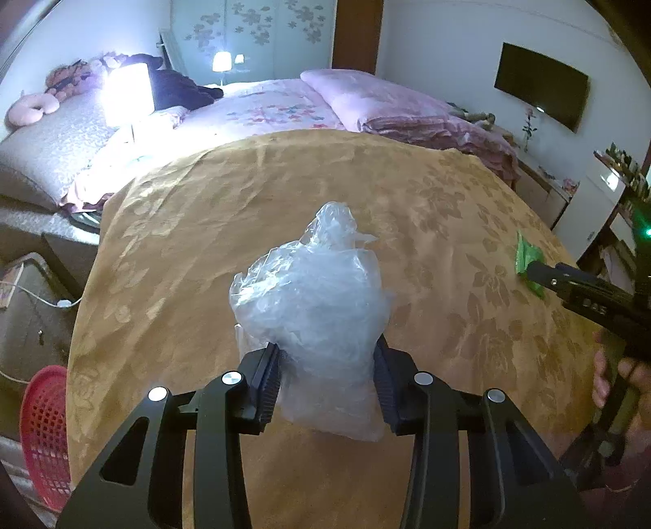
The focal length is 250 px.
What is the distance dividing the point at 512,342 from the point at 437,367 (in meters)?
0.079

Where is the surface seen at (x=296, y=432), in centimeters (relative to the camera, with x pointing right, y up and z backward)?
(-1.5, -8.5, -11.2)

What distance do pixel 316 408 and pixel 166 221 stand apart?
21.2 cm

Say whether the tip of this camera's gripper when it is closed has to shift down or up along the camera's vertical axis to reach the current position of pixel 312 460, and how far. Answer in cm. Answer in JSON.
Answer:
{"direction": "down", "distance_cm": 6.3}

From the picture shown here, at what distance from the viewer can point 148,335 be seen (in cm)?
13.4

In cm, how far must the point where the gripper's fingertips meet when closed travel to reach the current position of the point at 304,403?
4.0

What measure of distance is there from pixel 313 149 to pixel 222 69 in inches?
88.86

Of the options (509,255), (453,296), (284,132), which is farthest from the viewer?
(284,132)

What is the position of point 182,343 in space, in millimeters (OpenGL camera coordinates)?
(-90, -46, -136)

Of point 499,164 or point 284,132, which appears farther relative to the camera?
point 499,164

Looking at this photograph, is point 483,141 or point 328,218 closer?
point 328,218

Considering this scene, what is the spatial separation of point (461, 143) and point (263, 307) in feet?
3.098

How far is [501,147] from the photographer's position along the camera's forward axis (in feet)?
2.541

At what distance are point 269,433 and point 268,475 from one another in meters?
0.025

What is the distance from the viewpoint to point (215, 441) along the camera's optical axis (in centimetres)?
4.8

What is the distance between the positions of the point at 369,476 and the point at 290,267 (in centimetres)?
11.6

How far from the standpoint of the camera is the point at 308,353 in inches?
3.58

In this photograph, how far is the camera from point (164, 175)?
26.1 centimetres

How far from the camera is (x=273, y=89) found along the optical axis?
1.375 metres

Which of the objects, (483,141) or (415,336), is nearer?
(415,336)

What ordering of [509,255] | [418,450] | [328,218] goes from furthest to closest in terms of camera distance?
[509,255] → [328,218] → [418,450]

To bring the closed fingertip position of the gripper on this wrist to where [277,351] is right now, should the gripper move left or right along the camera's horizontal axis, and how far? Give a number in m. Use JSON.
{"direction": "left", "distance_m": 0.018}

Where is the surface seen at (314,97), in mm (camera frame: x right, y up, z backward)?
(-61, 970, -1162)

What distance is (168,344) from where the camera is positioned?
0.438ft

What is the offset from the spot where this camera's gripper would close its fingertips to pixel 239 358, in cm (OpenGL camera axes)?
(-5.0, -1.7, -0.5)

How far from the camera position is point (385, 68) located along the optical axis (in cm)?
301.1

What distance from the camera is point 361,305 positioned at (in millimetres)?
100
